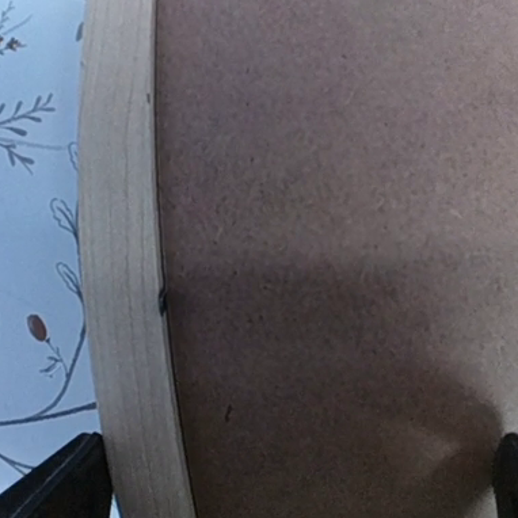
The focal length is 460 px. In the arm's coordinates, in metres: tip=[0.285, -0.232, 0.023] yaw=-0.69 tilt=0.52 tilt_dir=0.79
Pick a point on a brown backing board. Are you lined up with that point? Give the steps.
Brown backing board: pixel (449, 185)
Spot straight below the gripper: (302, 451)
Error right in the picture: about 0.036 m
Error up in the picture: about 0.063 m
Picture right, in the arm's axes = (cos(yaw), sin(yaw)) = (cos(-0.69), sin(-0.69)) = (0.771, -0.637)
Picture up, in the arm's axes = (-sin(yaw), cos(yaw)) = (0.637, 0.771)
Move = error right * picture right + error up * picture up = 0.036 * (0.771, -0.637) + 0.063 * (0.637, 0.771) = (0.068, 0.026) m
Target = tip + move = (0.285, -0.232) + (0.068, 0.026) = (0.353, -0.206) m
Length of the move = sqrt(0.068^2 + 0.026^2) = 0.073 m
Lined up (within 0.02 m)? 0.073 >= 0.02, so no
